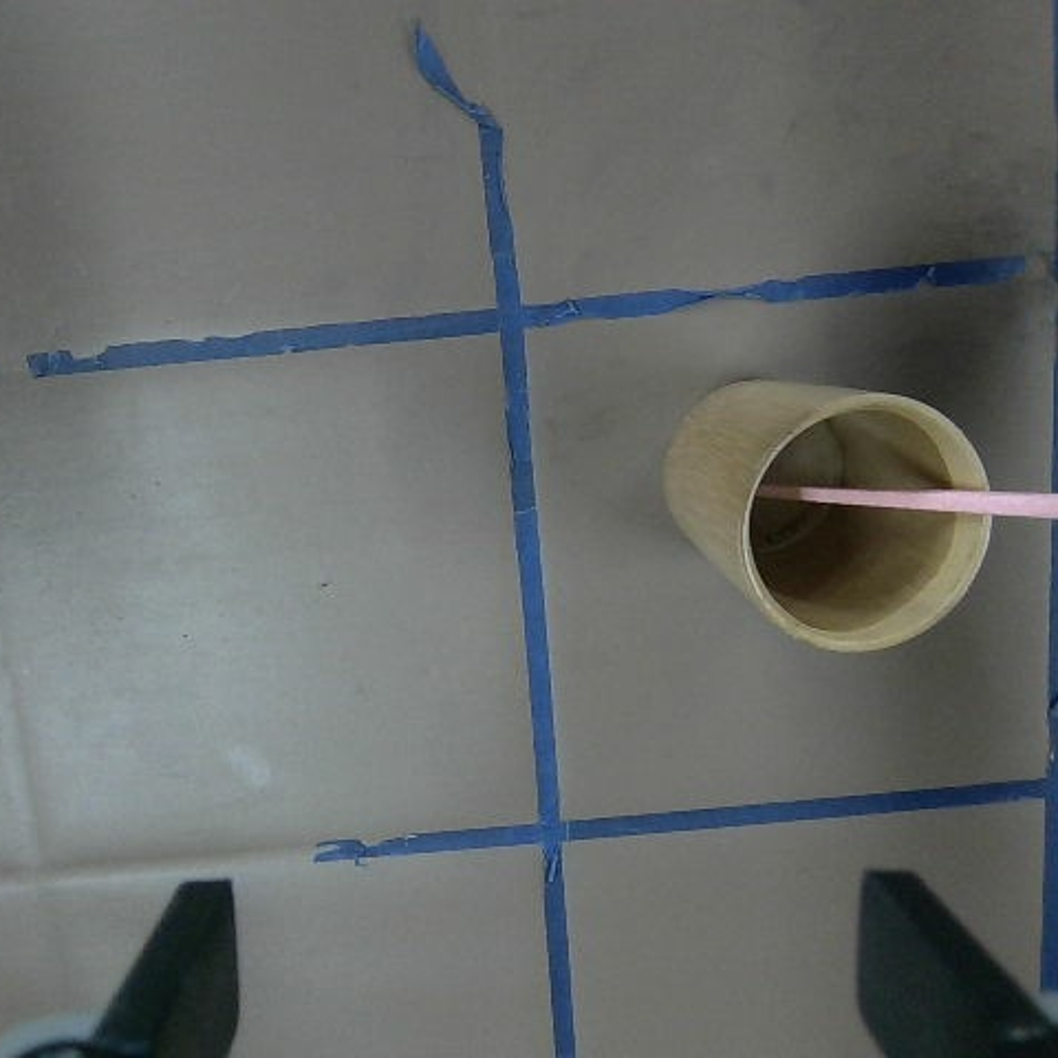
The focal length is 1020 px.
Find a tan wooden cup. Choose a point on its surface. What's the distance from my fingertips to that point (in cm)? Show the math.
Where the fingertips would meet: at (542, 905), depth ≈ 16.0 cm
Tan wooden cup: at (849, 578), depth ≈ 38.4 cm
Ahead = object depth − fingertip depth = 38.4 − 16.0 = 22.4 cm
Right of the fingertips ≈ 13.1 cm
Down from the fingertips ≈ -3.9 cm
Distance = √(ahead² + right² + down²) = √(22.4² + 13.1² + (-3.9)²) = 26.2 cm
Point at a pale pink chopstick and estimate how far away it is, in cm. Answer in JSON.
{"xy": [957, 501], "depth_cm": 32.7}
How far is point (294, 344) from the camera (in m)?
0.437
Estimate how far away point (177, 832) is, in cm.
48.1
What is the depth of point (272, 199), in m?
0.426
